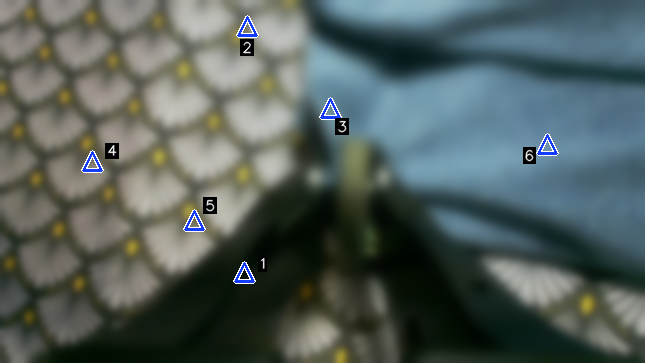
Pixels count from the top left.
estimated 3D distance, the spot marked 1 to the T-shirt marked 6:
11.2 cm
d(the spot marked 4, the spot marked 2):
9.4 cm
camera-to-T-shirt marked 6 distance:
11.2 cm
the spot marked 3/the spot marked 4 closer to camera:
the spot marked 3
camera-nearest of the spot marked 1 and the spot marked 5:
the spot marked 1
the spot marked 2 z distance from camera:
14.9 cm
